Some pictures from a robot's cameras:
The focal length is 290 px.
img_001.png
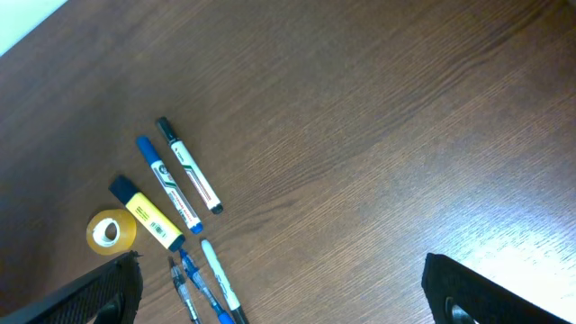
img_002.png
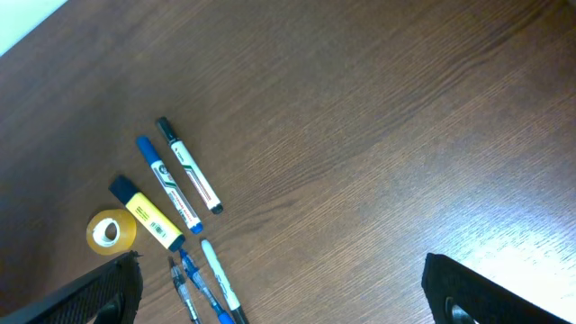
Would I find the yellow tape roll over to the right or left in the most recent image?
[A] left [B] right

A

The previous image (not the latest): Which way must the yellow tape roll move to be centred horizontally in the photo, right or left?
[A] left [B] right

B

